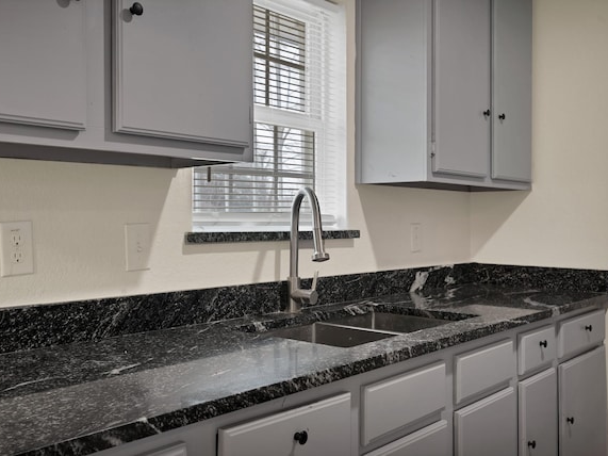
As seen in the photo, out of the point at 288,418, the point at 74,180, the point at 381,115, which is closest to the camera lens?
the point at 288,418

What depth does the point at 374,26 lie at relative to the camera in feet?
7.79

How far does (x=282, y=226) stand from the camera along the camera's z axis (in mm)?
2223

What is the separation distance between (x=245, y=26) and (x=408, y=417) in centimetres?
109

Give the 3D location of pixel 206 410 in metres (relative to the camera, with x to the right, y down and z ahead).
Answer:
(-0.17, 0.31, 1.05)

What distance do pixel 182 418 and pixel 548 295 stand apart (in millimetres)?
1985

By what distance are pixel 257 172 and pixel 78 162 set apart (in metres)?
0.73

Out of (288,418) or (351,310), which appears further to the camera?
(351,310)

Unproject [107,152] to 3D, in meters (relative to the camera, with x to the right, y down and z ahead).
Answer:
(-0.46, -0.17, 1.41)

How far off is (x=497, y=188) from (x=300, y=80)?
39.5 inches

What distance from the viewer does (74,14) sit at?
1.23m

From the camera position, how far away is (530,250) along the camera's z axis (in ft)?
9.39

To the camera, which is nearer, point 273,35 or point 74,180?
point 74,180

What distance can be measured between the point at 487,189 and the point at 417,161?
2.56 feet

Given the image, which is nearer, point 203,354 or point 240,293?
point 203,354

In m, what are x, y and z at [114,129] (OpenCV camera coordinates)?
(-0.41, -0.21, 1.30)

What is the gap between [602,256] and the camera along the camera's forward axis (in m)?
2.66

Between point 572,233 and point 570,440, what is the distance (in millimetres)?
879

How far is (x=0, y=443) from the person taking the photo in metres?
0.85

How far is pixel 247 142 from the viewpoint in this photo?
62.8 inches

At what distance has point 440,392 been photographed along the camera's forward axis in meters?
1.68

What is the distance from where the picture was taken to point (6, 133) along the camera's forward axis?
1.14 m

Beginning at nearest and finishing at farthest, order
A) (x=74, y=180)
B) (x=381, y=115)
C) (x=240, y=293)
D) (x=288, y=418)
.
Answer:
(x=288, y=418) → (x=74, y=180) → (x=240, y=293) → (x=381, y=115)
